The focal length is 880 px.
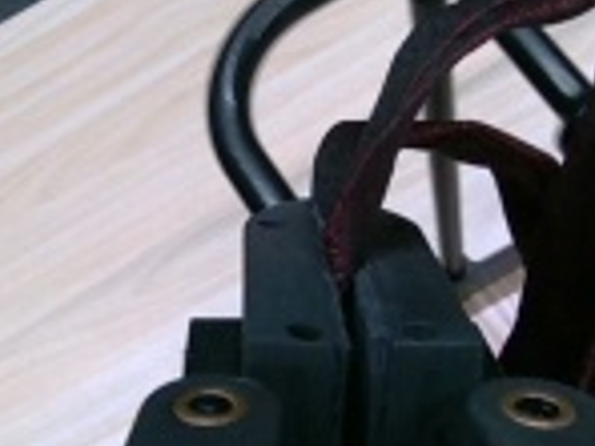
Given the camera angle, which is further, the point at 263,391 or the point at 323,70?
the point at 323,70

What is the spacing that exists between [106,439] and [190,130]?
0.140 m

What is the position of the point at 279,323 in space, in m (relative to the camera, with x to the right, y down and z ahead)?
(-0.002, 0.010, 0.087)

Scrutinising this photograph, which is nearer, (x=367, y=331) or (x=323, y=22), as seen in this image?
(x=367, y=331)

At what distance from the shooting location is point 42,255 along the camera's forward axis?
1.226ft

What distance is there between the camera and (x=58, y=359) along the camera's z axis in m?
0.348

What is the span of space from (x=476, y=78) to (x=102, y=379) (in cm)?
19.4

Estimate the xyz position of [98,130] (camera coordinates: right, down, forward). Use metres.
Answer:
(-0.091, -0.042, 0.399)

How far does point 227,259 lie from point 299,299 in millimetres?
262

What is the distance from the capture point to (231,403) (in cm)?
7.7

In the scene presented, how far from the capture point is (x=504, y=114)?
0.353 metres

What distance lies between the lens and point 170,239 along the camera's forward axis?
14.27 inches

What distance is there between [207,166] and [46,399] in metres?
0.118

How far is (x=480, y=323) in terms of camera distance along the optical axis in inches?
11.89

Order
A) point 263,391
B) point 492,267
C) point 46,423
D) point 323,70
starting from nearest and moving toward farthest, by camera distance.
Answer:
point 263,391 → point 492,267 → point 46,423 → point 323,70

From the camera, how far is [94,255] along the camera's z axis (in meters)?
0.368

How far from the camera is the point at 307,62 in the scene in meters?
0.389
